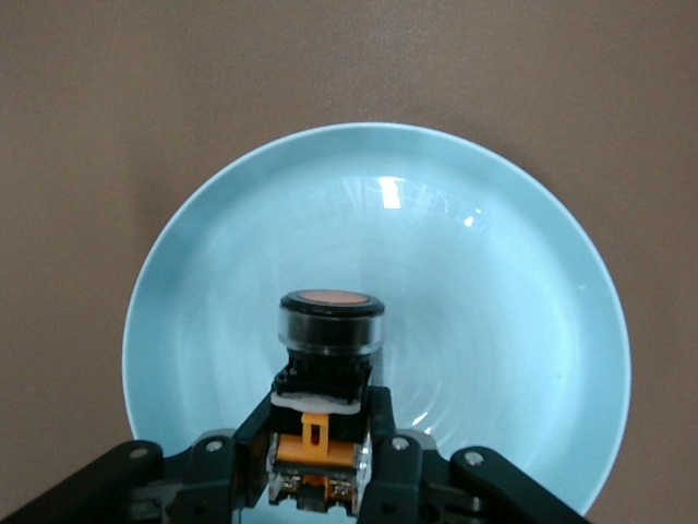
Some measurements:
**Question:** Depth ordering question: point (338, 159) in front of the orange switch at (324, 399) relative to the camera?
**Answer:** no

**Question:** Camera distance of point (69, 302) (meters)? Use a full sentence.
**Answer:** From the lens, point (69, 302) is about 0.179 meters away.

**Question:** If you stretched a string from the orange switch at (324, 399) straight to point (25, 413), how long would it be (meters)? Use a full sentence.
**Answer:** The direct distance between the orange switch at (324, 399) and point (25, 413) works out to 0.146 meters.

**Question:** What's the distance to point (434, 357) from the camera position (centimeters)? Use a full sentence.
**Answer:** Point (434, 357) lies at roughly 16.8 centimeters from the camera.

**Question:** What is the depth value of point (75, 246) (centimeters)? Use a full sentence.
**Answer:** Point (75, 246) lies at roughly 17.6 centimeters from the camera.

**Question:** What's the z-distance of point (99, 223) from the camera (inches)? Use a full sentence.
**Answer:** In camera coordinates, point (99, 223) has a depth of 6.9 inches.

